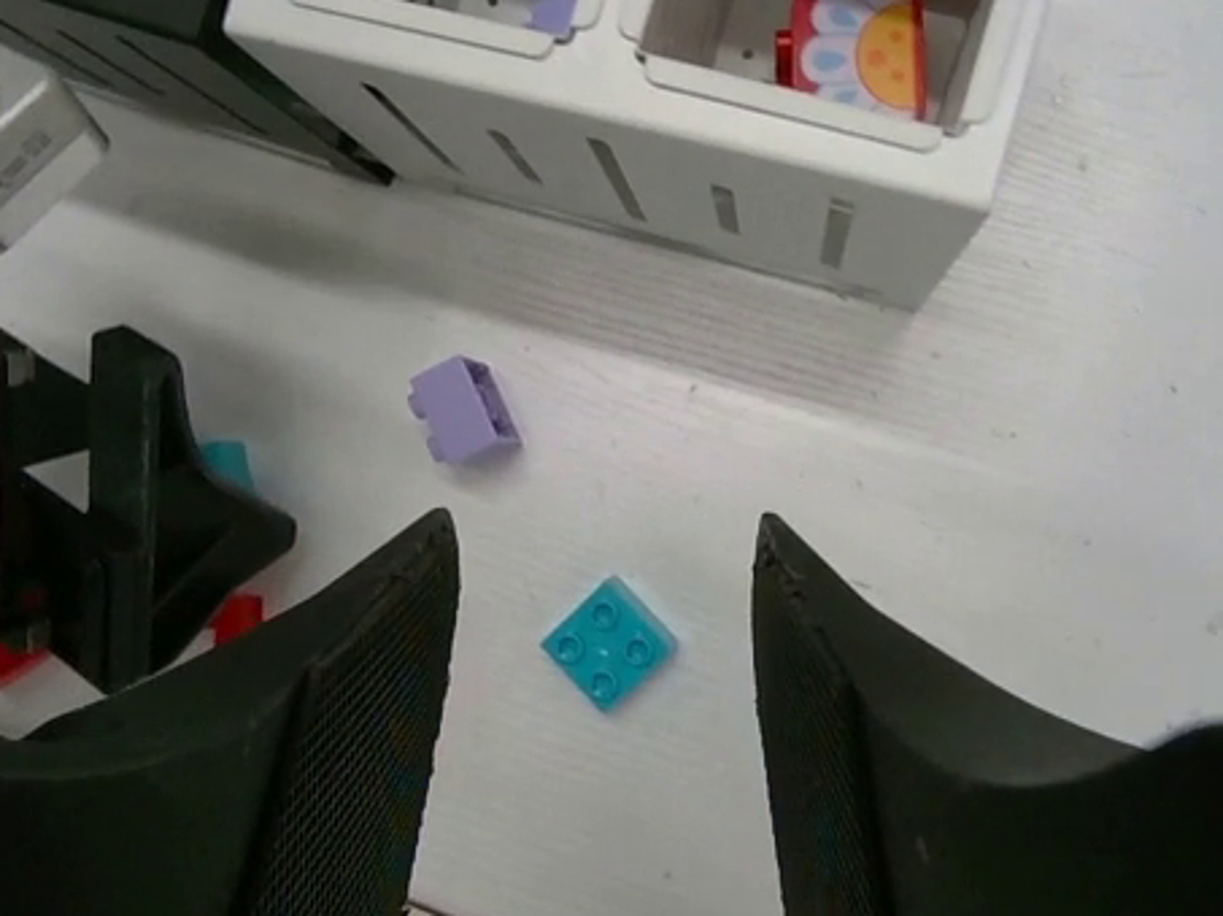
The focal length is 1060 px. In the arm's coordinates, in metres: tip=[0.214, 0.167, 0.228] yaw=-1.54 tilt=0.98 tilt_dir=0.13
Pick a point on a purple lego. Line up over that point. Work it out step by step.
Purple lego: pixel (457, 398)
Spot straight below the gripper: (722, 521)
Offset right in the picture ≈ -0.085 m
Offset up in the picture ≈ 0.040 m
Picture right, in the arm's axes = (cos(yaw), sin(yaw)) = (cos(-1.54), sin(-1.54)) = (0.031, -1.000)
Picture up, in the arm's axes = (-sin(yaw), cos(yaw)) = (1.000, 0.031)
Move = offset right × picture right + offset up × picture up = -0.085 × (0.031, -1.000) + 0.040 × (1.000, 0.031) = (0.037, 0.086) m
New position = tip + move = (0.214, 0.167) + (0.037, 0.086) = (0.251, 0.253) m
Length of the move = √(0.037² + 0.086²) = 0.094 m
Lined up already (within 0.02 m)? 0.094 ≥ 0.02, so no
